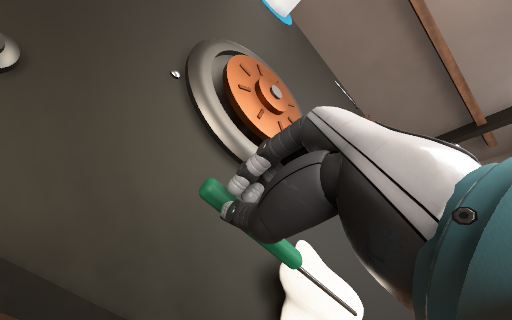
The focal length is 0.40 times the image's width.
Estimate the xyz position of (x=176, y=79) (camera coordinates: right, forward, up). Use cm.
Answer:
(-16.6, 44.8, 16.8)

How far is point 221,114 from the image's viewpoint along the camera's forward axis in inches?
17.76

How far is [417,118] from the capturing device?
2087 millimetres

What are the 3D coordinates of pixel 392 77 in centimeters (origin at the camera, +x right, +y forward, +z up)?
(122.7, 192.8, 74.2)

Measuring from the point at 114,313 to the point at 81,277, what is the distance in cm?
5.3

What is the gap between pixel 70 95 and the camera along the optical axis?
0.978ft

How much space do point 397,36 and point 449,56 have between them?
0.40m

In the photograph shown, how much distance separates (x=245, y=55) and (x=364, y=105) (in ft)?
6.34

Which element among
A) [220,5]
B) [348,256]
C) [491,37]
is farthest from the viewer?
[491,37]

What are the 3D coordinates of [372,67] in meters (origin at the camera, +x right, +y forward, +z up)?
(1.045, 1.923, 0.829)

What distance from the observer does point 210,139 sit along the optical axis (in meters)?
0.44

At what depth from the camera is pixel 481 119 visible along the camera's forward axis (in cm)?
183.2

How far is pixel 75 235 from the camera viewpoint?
0.24 metres

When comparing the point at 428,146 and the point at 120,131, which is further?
the point at 120,131

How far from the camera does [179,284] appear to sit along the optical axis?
0.29m

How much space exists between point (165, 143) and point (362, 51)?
2065mm

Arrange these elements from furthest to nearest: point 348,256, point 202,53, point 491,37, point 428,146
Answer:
point 491,37 → point 348,256 → point 202,53 → point 428,146

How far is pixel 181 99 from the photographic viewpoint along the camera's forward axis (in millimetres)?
434

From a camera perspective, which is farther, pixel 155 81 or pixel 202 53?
pixel 202 53

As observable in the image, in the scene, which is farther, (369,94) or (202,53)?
(369,94)

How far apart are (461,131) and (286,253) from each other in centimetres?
256.4

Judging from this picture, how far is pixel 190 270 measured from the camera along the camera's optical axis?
30.8 centimetres

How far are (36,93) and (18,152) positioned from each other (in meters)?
0.09
